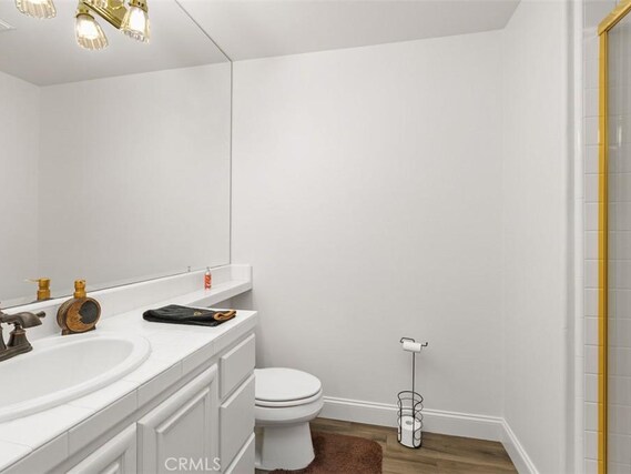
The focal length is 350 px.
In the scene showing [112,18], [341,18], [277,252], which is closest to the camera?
[112,18]

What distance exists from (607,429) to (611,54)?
1.42 meters

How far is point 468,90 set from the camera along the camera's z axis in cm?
202

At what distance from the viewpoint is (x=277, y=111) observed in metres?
2.30

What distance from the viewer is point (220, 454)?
1.22 m

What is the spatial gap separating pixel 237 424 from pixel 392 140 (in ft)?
5.62

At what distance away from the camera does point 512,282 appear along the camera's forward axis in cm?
187

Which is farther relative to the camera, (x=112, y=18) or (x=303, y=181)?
(x=303, y=181)

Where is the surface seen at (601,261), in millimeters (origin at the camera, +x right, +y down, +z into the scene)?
(1103, 94, 1323)

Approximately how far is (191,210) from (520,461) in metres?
2.21

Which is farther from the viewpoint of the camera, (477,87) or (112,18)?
(477,87)

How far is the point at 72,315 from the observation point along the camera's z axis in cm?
119

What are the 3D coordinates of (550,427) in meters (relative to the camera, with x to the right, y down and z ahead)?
(1.00, 0.81, 1.45)

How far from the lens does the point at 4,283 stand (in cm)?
114

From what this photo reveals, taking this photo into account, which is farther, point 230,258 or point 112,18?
point 230,258

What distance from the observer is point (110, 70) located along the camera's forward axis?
1550 mm

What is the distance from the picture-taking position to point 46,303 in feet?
3.93

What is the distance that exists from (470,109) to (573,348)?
1360mm

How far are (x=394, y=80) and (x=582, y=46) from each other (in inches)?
38.8

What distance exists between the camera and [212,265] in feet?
7.27

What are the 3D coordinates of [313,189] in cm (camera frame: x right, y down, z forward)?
(-1, -31, 223)

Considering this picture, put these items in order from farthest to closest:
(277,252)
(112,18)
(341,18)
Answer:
(277,252), (341,18), (112,18)

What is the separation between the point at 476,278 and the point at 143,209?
6.14ft
